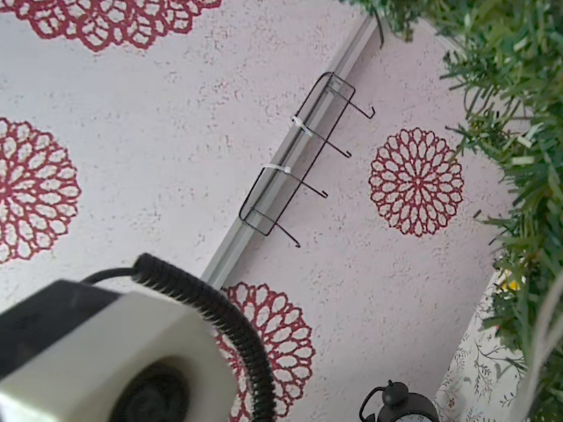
(1) From the camera's viewpoint, is the surface at [532, 227] closer in than the surface at [368, 261]? Yes or no?
Solution: yes
(2) Between the surface at [163, 172] and the surface at [194, 378], what's the distance, in cm?
Solution: 64.3 cm
(3) how much further back is the surface at [163, 172] compared to the surface at [194, 378]
Give it in cm.
Solution: 62.3 cm
